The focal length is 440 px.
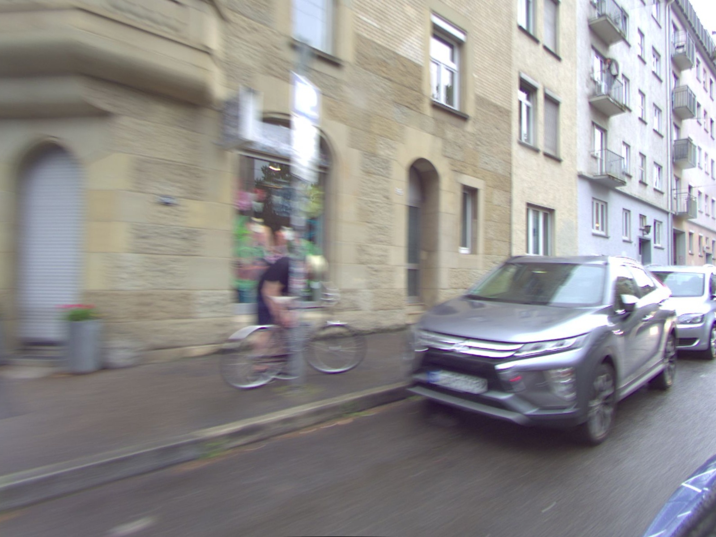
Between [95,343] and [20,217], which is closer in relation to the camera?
[95,343]

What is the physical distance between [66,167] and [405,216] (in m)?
6.84

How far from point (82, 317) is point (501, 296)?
482cm

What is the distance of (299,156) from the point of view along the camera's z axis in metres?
4.63

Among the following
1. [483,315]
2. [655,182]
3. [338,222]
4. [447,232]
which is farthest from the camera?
[655,182]

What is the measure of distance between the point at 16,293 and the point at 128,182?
2.11 metres

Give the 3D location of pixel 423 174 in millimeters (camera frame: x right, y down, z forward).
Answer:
(1522, -2106, 10378)

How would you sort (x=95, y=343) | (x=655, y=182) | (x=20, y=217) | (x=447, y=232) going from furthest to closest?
(x=655, y=182) → (x=447, y=232) → (x=20, y=217) → (x=95, y=343)

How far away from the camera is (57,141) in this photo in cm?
555

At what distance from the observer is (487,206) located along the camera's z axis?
450 inches

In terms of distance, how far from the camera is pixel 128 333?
18.1 ft

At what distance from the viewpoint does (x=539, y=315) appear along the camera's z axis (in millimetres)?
3952

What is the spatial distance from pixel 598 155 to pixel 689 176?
1403 cm

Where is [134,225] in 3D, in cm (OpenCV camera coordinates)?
(-289, -54, 561)

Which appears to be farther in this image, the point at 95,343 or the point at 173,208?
the point at 173,208

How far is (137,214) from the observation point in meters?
5.65

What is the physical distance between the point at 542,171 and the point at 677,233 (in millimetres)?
18011

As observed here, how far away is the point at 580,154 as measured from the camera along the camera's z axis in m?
15.5

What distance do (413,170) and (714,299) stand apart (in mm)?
6054

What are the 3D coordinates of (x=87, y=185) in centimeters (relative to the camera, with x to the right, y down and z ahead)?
(-344, -101, 551)

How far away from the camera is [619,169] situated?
18098 millimetres

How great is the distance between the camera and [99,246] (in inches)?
216

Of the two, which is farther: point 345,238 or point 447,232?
point 447,232
